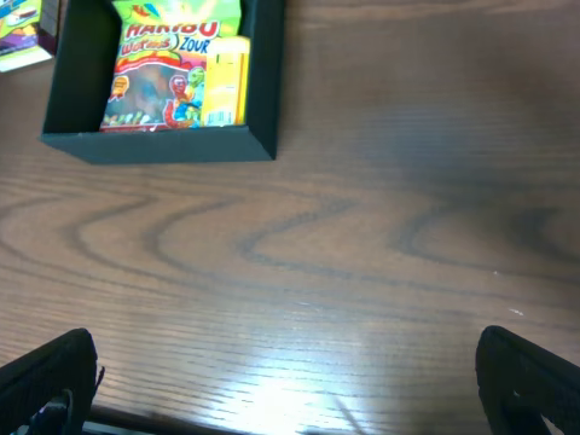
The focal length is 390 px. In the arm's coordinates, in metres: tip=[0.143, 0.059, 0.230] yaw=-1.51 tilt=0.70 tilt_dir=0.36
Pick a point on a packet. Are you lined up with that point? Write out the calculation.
Packet: pixel (172, 28)
Going straight down, the gripper lands at: (352, 324)
Error right in the picture ≈ -0.169 m
Error up in the picture ≈ 0.294 m
Picture right, in the arm's axes = (cos(yaw), sin(yaw)) = (cos(-1.51), sin(-1.51)) = (0.061, -0.998)
Picture up, in the arm's axes = (-sin(yaw), cos(yaw)) = (0.998, 0.061)
Move = error right × picture right + error up × picture up = -0.169 × (0.061, -0.998) + 0.294 × (0.998, 0.061) = (0.283, 0.187) m
Target = tip + move = (0.143, 0.059) + (0.283, 0.187) = (0.426, 0.246) m
Length of the move = √(0.283² + 0.187²) = 0.339 m
Lined up (within 0.02 m)? 0.339 ≥ 0.02, so no
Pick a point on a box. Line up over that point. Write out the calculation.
Box: pixel (237, 143)
Going straight down, the gripper lands at: (352, 324)
Error right in the picture ≈ -0.086 m
Error up in the picture ≈ 0.149 m
Picture right, in the arm's axes = (cos(yaw), sin(yaw)) = (cos(-1.51), sin(-1.51)) = (0.061, -0.998)
Picture up, in the arm's axes = (-sin(yaw), cos(yaw)) = (0.998, 0.061)
Move = error right × picture right + error up × picture up = -0.086 × (0.061, -0.998) + 0.149 × (0.998, 0.061) = (0.143, 0.095) m
Target = tip + move = (0.143, 0.059) + (0.143, 0.095) = (0.286, 0.154) m
Length of the move = √(0.143² + 0.095²) = 0.172 m
Lined up before the move (within 0.02 m)? 0.172 ≥ 0.02, so no
